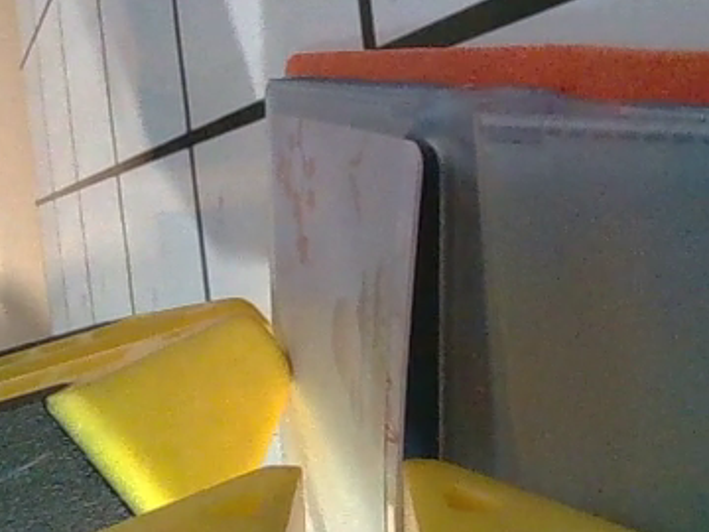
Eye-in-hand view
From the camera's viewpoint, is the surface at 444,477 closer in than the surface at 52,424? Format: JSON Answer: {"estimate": true}
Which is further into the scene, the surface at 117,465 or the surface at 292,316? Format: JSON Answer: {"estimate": "surface at 292,316"}
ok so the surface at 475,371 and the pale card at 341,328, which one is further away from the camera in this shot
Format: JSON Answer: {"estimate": "pale card at 341,328"}
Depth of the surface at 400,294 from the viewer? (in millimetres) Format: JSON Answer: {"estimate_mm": 94}
